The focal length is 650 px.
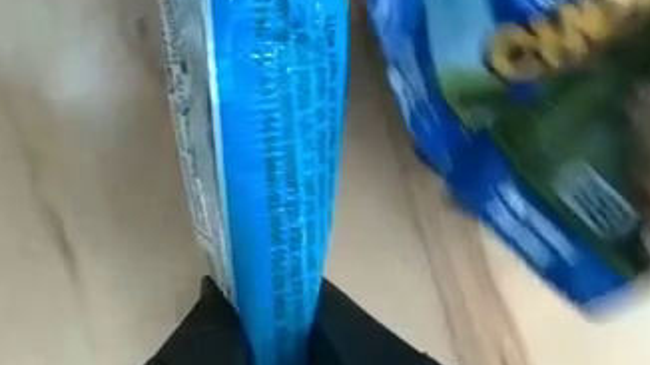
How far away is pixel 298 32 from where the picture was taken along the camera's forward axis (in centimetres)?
7.1

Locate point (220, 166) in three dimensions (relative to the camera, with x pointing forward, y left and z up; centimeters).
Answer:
(7.6, 1.2, 0.2)

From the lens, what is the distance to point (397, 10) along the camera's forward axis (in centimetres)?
9.3

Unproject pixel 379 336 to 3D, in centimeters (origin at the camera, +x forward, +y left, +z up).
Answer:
(8.3, -0.7, -1.9)

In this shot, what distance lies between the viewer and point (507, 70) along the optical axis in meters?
0.099

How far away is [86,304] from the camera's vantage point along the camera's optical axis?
4.72 inches

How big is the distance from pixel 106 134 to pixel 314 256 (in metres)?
0.051

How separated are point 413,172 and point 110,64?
0.192 feet

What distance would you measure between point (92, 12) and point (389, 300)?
7.8 cm

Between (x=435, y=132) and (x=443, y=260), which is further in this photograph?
(x=443, y=260)

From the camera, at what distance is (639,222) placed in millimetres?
105

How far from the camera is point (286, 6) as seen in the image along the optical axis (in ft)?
0.228

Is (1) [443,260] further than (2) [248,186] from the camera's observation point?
Yes

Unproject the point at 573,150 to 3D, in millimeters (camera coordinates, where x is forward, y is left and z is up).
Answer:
(107, -37, 5)

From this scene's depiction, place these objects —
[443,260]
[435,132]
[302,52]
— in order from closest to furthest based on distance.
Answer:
[302,52] → [435,132] → [443,260]

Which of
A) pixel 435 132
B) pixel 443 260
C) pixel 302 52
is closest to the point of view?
pixel 302 52

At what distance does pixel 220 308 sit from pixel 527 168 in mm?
54

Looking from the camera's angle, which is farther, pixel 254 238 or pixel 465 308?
pixel 465 308

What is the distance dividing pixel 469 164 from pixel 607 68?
0.024 m

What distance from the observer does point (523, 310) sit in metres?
0.139

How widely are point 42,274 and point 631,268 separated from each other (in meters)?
0.099

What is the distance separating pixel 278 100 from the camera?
0.241 ft

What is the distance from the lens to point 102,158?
0.113 m
